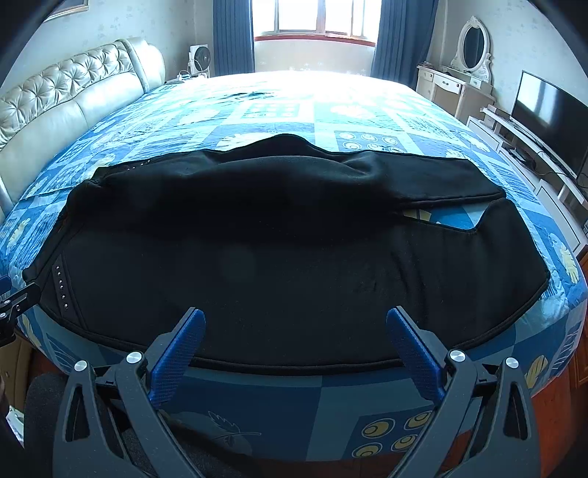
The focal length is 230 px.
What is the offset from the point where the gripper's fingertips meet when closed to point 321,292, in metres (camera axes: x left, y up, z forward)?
(-0.019, -0.001, 0.051)

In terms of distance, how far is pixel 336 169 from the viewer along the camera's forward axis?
248mm

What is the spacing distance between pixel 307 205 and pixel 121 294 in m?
0.215

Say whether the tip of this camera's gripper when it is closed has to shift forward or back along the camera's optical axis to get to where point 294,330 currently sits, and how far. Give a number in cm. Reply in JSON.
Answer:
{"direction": "forward", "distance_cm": 3.1}

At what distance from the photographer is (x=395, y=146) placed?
38.7 cm

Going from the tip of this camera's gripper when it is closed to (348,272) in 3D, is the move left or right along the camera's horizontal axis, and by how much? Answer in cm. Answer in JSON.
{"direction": "right", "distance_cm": 4.4}

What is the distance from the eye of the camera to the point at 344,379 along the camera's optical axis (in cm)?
14.1

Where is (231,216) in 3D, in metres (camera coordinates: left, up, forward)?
(0.069, 0.031, 0.231)

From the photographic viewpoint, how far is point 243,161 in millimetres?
237

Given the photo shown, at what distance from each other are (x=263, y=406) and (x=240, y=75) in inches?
61.99

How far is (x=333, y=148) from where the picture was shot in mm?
361

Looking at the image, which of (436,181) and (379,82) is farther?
(379,82)

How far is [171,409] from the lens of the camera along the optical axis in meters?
0.153

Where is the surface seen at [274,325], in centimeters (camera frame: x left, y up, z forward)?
(1.7, -6.0, 16.2)

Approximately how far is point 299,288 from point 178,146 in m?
0.396

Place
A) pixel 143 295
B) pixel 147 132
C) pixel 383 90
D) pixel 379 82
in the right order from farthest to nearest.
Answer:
pixel 379 82, pixel 383 90, pixel 147 132, pixel 143 295

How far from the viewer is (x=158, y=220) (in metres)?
0.227

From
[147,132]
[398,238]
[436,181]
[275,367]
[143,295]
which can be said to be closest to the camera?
[275,367]

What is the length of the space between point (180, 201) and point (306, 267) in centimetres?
16.8

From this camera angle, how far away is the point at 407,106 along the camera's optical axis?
0.675 meters

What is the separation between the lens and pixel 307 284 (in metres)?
0.185

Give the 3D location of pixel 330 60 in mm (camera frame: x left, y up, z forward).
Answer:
(-445, 2429, 2191)

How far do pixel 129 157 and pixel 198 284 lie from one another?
0.436 m

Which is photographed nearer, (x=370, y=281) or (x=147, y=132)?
(x=370, y=281)

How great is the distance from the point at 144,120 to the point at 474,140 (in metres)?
1.185

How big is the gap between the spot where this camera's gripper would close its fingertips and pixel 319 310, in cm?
4.7

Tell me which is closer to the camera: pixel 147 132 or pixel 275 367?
pixel 275 367
